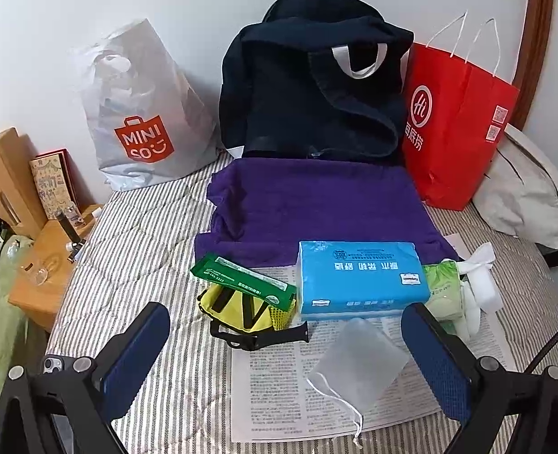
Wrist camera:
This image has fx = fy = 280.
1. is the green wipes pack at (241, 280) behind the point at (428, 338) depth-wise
Yes
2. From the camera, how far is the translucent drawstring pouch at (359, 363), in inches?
11.1 inches
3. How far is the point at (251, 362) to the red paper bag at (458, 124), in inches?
17.9 inches
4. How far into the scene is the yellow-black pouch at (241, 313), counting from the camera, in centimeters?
31.3 centimeters
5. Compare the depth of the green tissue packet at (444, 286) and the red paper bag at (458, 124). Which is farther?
The red paper bag
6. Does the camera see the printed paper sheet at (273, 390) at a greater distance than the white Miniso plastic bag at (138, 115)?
No
